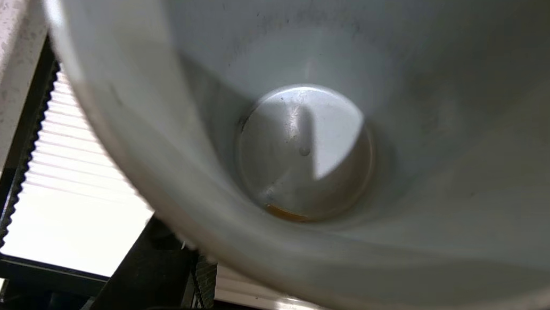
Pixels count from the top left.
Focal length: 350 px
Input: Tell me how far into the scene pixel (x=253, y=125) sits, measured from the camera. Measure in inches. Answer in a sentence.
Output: Seen from the camera, pixel (x=253, y=125) lies at a depth of 6.3 inches.
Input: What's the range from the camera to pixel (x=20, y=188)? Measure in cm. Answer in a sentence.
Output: From the lens, pixel (x=20, y=188) is about 15.9 centimeters away.
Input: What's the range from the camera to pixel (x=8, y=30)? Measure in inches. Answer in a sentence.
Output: Pixel (x=8, y=30) sits 8.0 inches from the camera.
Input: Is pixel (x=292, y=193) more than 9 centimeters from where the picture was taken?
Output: yep
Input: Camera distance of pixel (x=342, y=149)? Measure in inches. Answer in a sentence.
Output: Pixel (x=342, y=149) sits 6.2 inches from the camera.
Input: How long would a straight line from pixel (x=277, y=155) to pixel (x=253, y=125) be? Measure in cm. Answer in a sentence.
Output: A straight line from pixel (x=277, y=155) to pixel (x=253, y=125) would be 1.8 centimeters long.
